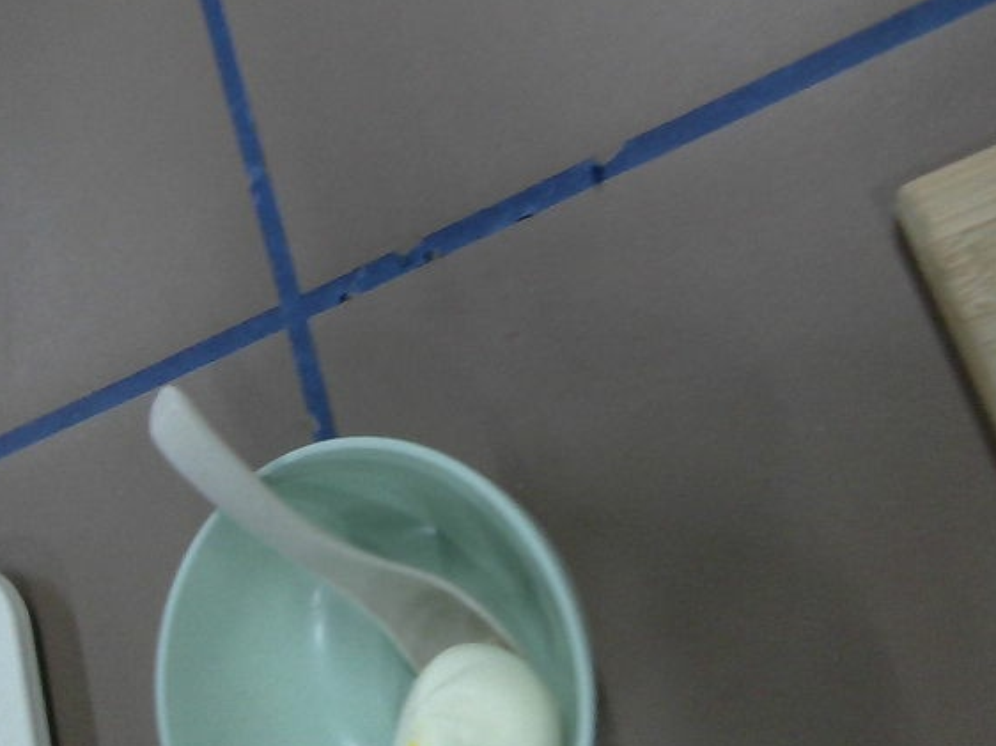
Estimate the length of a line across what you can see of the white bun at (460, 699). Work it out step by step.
Real span ≈ 4.5 cm
Edges: (406, 699), (553, 699)
Apparent span = 553 - 406 = 147 px
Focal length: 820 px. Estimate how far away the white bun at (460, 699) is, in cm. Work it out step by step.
Distance from the camera = focal length × real span / apparent span = 820 × 4.5 / 147 = 25.1 cm
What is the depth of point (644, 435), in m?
0.265
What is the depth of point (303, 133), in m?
0.329
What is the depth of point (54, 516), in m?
0.351
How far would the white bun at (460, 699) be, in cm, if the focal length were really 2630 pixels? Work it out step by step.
Distance from the camera = focal length × real span / apparent span = 2630 × 4.5 / 147 = 80.5 cm
